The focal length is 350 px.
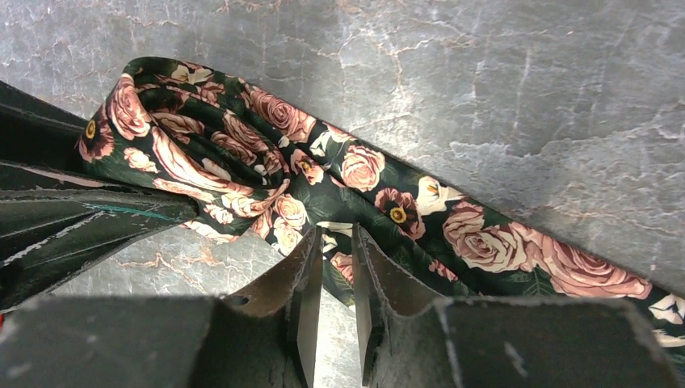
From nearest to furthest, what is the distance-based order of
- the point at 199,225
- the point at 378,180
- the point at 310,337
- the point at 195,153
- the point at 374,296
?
the point at 374,296 → the point at 310,337 → the point at 195,153 → the point at 378,180 → the point at 199,225

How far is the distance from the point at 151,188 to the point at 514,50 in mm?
147

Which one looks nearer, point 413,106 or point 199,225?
point 413,106

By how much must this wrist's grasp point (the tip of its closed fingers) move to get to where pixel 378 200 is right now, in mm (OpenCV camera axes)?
(17, -14, -4)

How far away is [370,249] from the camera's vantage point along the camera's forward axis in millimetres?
115

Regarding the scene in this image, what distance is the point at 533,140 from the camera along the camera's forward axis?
12.0cm

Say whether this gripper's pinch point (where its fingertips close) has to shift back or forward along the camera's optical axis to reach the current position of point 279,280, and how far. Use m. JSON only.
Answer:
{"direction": "back", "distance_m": 0.061}

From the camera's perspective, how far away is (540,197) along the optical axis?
0.122m

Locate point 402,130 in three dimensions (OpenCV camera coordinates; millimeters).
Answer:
(25, -26, 140)

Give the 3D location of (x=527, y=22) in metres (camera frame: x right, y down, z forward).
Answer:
(0.062, -0.057, 0.115)

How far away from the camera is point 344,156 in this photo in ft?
0.491

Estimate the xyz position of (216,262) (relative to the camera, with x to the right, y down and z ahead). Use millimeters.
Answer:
(-72, 39, 202)

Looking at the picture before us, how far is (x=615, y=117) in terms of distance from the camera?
0.109 metres

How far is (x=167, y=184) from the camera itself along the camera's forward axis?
0.423 ft

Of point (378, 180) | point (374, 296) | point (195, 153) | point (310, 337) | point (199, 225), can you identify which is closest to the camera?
point (374, 296)

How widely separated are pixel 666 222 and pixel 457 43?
88 millimetres

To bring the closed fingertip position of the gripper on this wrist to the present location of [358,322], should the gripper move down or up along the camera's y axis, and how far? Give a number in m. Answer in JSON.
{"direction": "down", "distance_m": 0.029}

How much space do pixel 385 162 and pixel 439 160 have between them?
2.1cm

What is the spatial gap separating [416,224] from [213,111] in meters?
0.095

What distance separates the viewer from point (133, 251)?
0.239m

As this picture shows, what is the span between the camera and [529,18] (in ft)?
0.376

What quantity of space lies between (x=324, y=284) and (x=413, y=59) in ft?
0.341

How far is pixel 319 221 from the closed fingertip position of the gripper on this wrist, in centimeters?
1.1

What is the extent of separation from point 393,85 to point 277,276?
89mm

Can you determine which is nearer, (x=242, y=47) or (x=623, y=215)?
(x=623, y=215)

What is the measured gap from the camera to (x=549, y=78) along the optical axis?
4.52 inches

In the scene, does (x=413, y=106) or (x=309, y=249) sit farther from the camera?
(x=413, y=106)
